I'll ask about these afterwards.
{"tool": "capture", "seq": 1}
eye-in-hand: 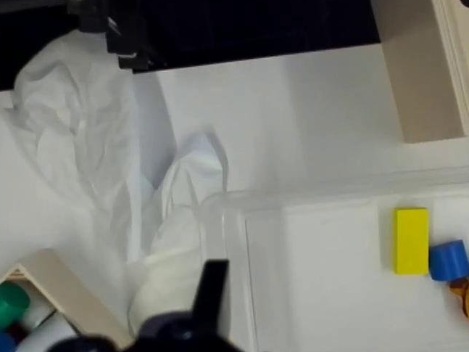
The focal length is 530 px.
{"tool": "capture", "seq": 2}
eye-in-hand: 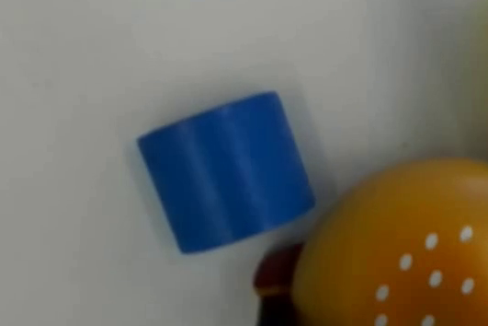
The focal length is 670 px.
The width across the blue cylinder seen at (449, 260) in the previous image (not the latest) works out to 34 mm.
